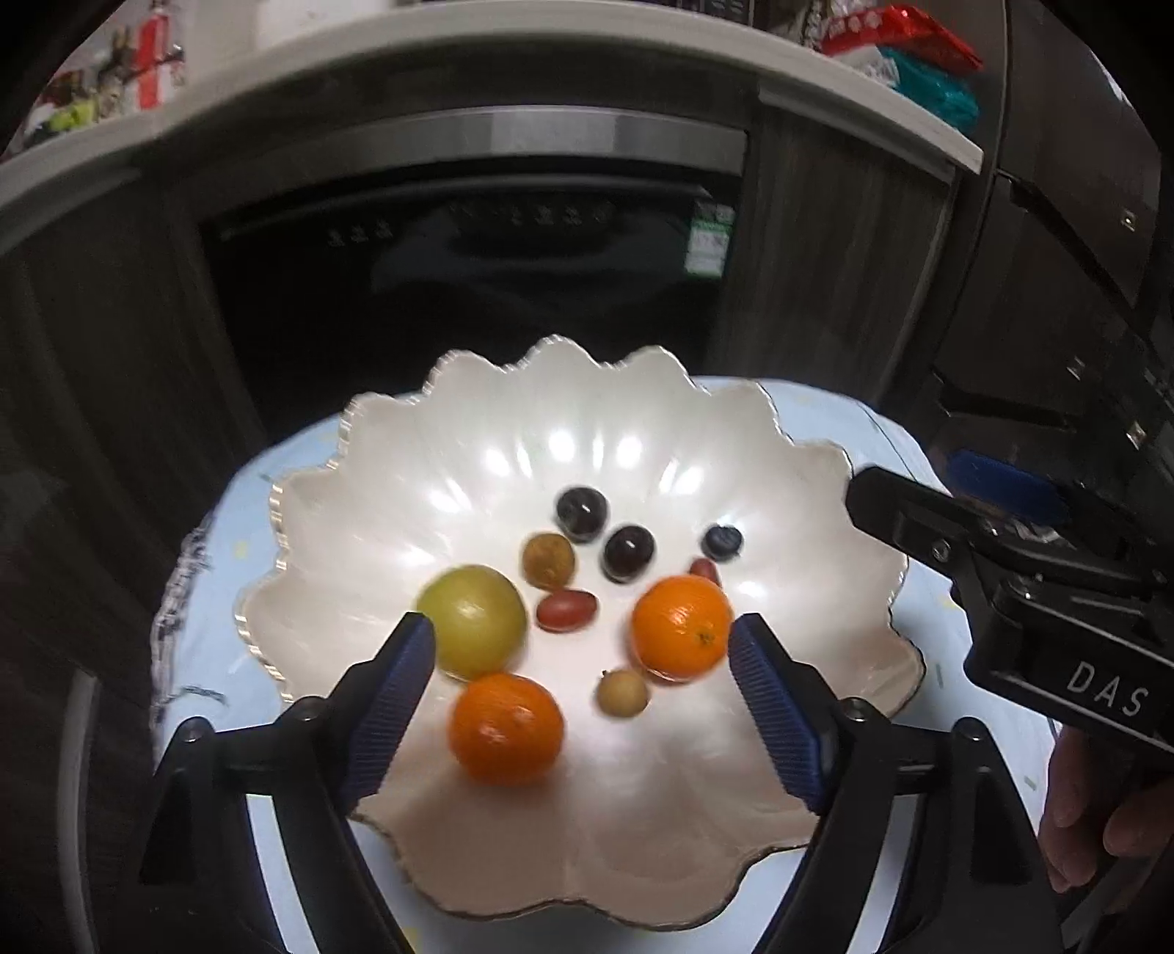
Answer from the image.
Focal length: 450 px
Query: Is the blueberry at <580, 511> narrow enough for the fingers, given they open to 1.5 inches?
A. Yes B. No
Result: A.
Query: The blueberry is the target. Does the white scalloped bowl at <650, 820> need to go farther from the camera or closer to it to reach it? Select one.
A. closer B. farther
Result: B.
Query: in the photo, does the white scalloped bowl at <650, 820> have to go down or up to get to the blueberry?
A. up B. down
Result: A.
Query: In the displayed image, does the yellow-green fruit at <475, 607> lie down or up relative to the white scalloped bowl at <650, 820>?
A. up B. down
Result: A.
